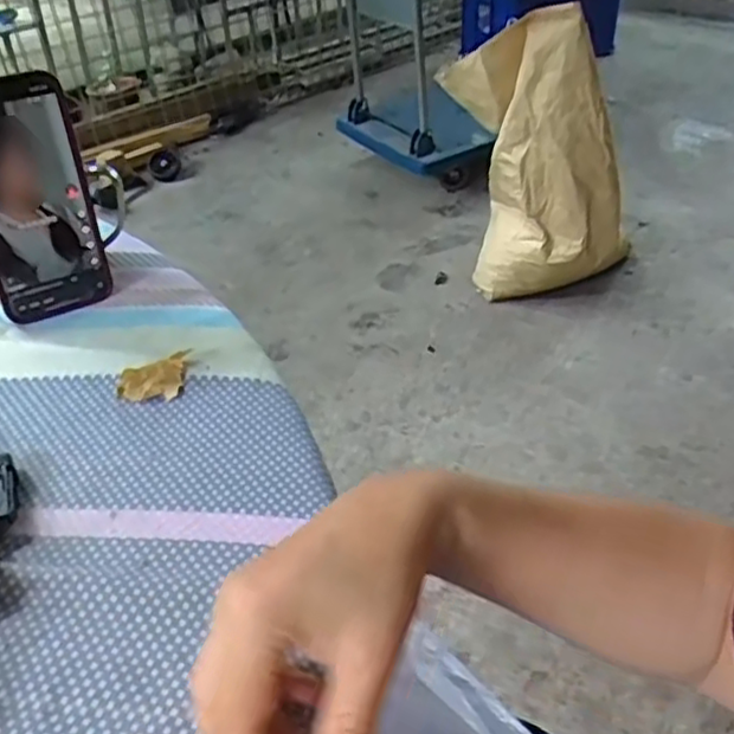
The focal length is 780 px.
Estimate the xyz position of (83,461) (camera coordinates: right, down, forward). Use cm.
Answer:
(-15.9, 5.3, 43.4)

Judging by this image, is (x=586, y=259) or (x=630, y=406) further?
(x=586, y=259)

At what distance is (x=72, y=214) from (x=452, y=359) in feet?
4.41

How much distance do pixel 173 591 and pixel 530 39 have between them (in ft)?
5.30

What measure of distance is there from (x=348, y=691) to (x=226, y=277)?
1.89 metres

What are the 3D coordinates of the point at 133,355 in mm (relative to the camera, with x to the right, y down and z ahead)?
(-151, -7, 499)

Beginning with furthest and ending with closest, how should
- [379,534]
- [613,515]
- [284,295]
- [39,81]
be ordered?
[284,295] → [39,81] → [613,515] → [379,534]

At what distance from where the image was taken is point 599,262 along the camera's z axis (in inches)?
76.64

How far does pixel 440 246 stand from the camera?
87.77 inches

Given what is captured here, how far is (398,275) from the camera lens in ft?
6.90

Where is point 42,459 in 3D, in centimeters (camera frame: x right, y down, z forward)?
(-18.2, 5.2, 43.4)

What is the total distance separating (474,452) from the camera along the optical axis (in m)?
1.57

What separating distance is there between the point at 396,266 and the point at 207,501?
176.4 cm

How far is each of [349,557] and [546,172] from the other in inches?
62.33

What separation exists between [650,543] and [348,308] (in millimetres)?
1696

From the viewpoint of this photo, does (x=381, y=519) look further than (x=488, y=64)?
No

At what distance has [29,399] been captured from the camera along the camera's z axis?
47.4 cm

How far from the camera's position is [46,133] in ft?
1.66

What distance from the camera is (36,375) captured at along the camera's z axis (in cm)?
49.3

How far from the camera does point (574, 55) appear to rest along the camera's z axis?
5.287ft

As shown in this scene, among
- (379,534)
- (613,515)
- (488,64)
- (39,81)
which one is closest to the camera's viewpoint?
(379,534)

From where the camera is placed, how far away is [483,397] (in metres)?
1.71
